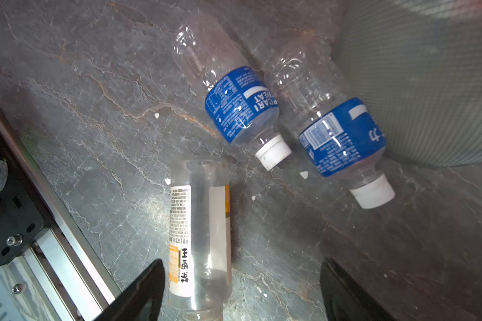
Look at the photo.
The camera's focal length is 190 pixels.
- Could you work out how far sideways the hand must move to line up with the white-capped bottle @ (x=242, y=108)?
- Right by 4 mm.
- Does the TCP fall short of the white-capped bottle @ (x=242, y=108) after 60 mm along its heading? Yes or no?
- Yes.
